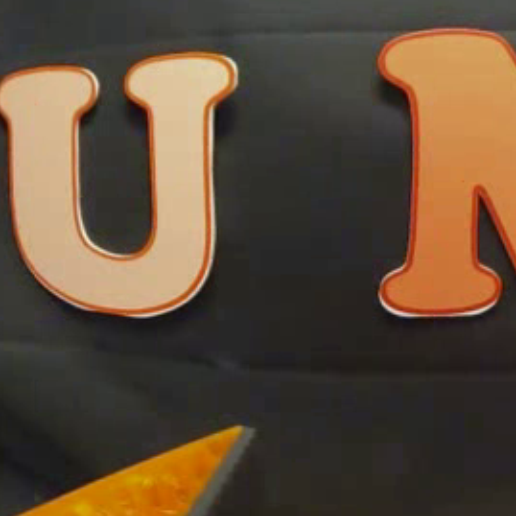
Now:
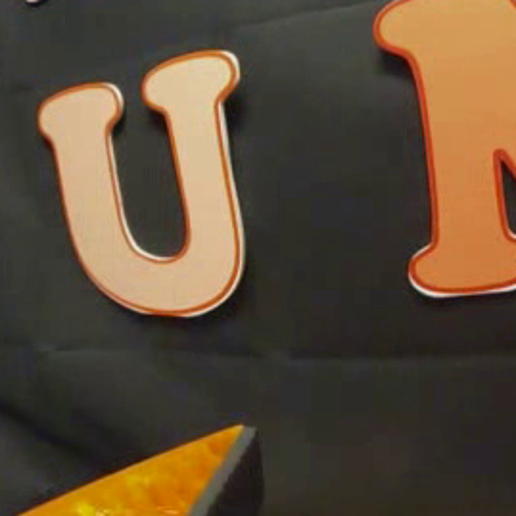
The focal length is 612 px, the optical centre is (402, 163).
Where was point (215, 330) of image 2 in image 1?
[166, 334]
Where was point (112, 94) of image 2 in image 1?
[88, 81]
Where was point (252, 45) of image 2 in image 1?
[249, 54]
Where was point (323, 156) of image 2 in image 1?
[306, 172]
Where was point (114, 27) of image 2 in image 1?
[96, 12]
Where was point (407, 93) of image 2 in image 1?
[401, 123]
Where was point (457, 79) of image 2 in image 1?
[449, 117]
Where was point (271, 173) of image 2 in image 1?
[251, 182]
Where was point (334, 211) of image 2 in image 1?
[310, 226]
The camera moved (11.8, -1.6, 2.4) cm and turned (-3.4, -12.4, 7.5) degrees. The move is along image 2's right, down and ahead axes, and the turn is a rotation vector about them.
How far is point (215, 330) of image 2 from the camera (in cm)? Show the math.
Same point in image 1: (166, 334)
Lens distortion: too large to triangulate
Depth by eye ≈ 66.0 cm
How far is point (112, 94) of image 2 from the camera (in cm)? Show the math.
Same point in image 1: (88, 81)
Lens distortion: too large to triangulate
Depth by eye ≈ 70.1 cm
